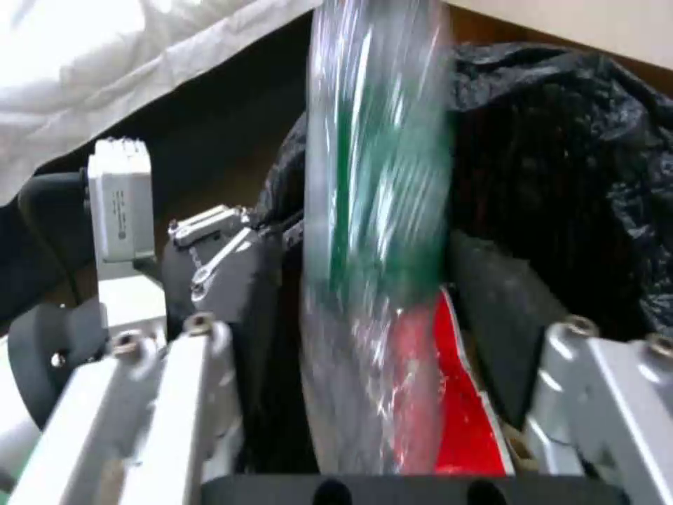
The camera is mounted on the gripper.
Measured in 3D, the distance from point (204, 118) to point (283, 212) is 17.4 inches.
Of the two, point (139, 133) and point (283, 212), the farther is point (139, 133).
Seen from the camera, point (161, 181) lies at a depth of 23.0 inches.
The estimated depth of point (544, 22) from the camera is 18.3 inches.
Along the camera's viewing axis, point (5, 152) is 15.6 inches out.
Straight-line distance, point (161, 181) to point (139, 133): 3.0 inches.
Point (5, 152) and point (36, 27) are 4.5 inches apart.
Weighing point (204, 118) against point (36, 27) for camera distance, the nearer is point (36, 27).
